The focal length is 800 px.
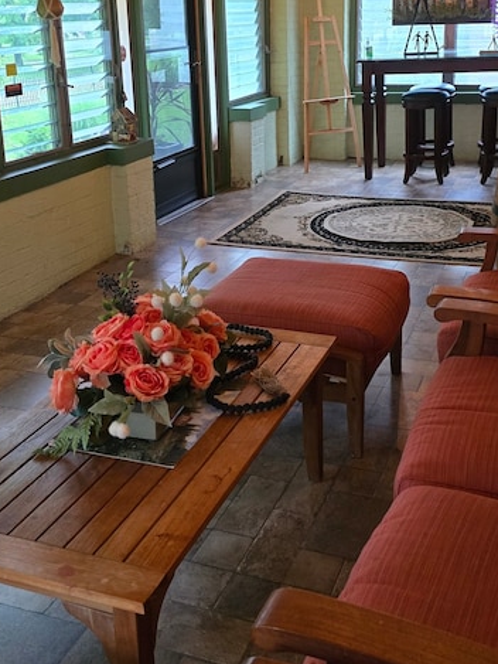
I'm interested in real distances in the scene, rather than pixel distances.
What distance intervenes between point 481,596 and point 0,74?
11.6 feet

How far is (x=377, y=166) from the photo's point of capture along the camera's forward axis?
24.0 feet

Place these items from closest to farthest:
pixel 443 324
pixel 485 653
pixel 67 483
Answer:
pixel 485 653 < pixel 67 483 < pixel 443 324

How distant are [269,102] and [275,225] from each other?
6.69ft

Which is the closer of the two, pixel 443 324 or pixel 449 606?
pixel 449 606

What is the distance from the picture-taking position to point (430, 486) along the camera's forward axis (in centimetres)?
176

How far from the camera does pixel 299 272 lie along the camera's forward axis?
302 centimetres

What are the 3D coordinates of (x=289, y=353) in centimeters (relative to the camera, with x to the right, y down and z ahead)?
(12, 6, 236)

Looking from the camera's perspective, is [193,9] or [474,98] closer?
[193,9]

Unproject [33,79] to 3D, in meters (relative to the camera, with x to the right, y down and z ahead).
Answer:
(-1.18, -1.37, 4.21)

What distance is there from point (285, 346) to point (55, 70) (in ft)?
8.98

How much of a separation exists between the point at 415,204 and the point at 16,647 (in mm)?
4519

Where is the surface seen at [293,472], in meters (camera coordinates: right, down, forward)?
(0.15, 0.45, 2.70)

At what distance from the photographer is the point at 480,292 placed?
2351 mm

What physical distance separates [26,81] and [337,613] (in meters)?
3.66

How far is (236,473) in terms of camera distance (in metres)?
1.78

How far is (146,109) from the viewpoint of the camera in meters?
5.25

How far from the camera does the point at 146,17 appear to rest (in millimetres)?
5262

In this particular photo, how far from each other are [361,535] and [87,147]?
10.3ft

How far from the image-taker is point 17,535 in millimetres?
1628

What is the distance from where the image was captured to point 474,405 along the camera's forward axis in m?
2.03

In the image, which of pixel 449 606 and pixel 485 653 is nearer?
pixel 485 653

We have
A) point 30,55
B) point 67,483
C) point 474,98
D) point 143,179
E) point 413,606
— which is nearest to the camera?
point 413,606
